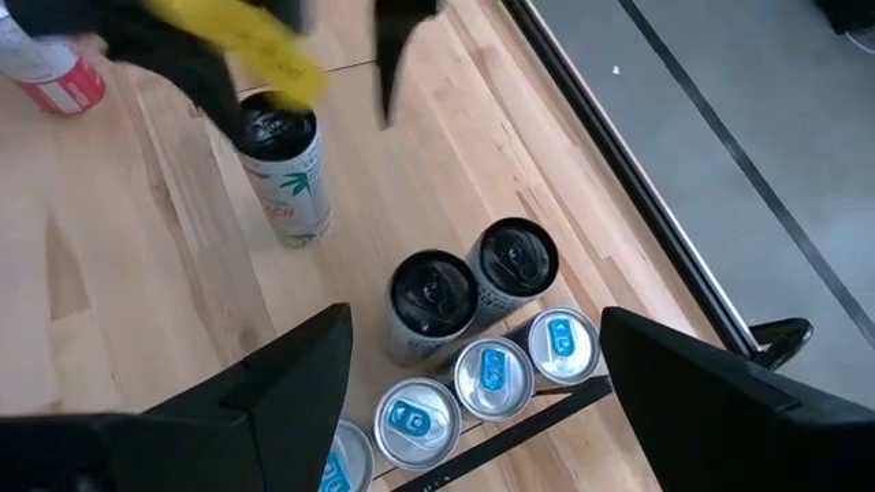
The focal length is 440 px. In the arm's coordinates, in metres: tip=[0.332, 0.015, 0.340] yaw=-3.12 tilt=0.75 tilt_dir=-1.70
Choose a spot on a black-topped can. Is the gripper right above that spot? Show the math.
Black-topped can: at (512, 258)
Where the gripper would land: (423, 381)
Offset right in the picture: about 0.054 m
Offset up in the picture: about 0.075 m
Picture right, in the arm's axes = (cos(yaw), sin(yaw)) = (cos(-3.12), sin(-3.12)) = (-1.000, -0.022)
Picture up, in the arm's axes = (-sin(yaw), cos(yaw)) = (0.022, -1.000)
Move = offset right * picture right + offset up * picture up = 0.054 * (-1.000, -0.022) + 0.075 * (0.022, -1.000) = (-0.052, -0.076) m
Goal = tip + move = (0.332, 0.015) + (-0.052, -0.076) = (0.280, -0.061) m
Distance to move = sqrt((-0.052)^2 + (-0.076)^2) = 0.092 m
Lined up (within 0.02 m)? 0.092 >= 0.02, so no
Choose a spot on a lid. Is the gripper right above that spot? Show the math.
Lid: at (494, 377)
Where the gripper would land: (423, 381)
Offset right in the picture: about 0.044 m
Offset up in the picture: about 0.003 m
Picture right, in the arm's axes = (cos(yaw), sin(yaw)) = (cos(-3.12), sin(-3.12)) = (-1.000, -0.022)
Picture up, in the arm's axes = (-sin(yaw), cos(yaw)) = (0.022, -1.000)
Move = offset right * picture right + offset up * picture up = 0.044 * (-1.000, -0.022) + 0.003 * (0.022, -1.000) = (-0.044, -0.004) m
Goal = tip + move = (0.332, 0.015) + (-0.044, -0.004) = (0.288, 0.011) m
Distance to move = sqrt((-0.044)^2 + (-0.004)^2) = 0.044 m
Lined up (within 0.02 m)? 0.044 >= 0.02, so no
